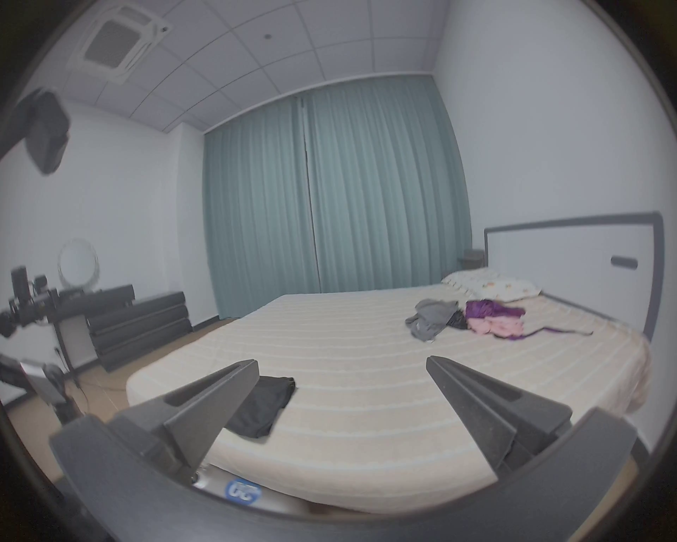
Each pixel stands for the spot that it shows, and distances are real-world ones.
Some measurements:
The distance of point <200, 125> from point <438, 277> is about 383.8cm.
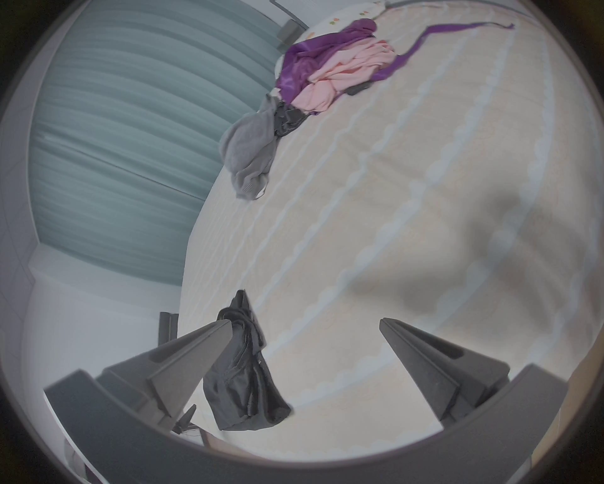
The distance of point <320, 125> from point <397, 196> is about 22.3cm.
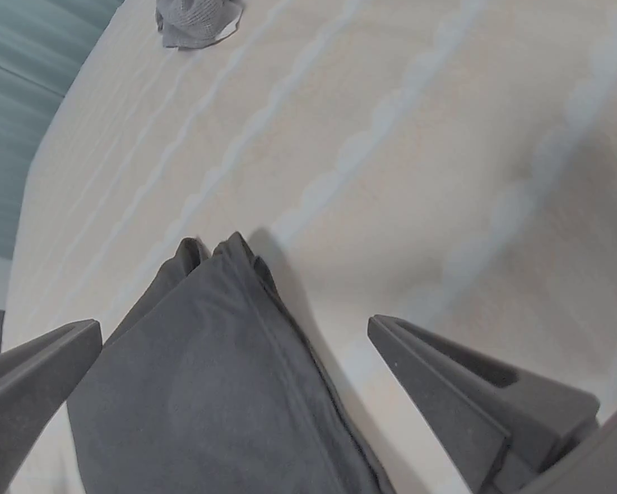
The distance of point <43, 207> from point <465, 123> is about 83.7cm.
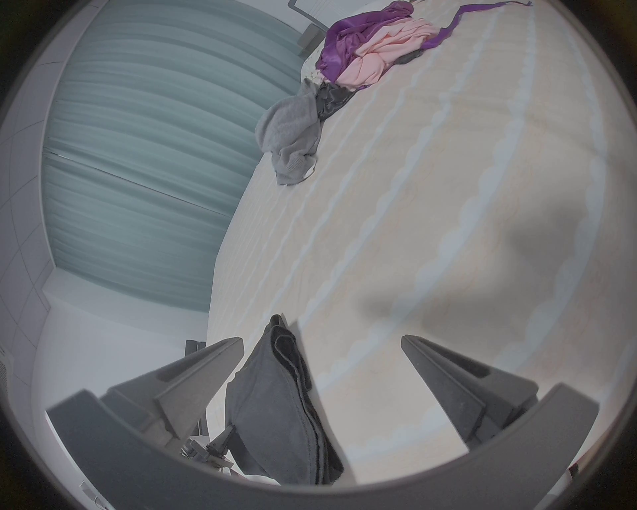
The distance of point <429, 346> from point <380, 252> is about 9.3cm.
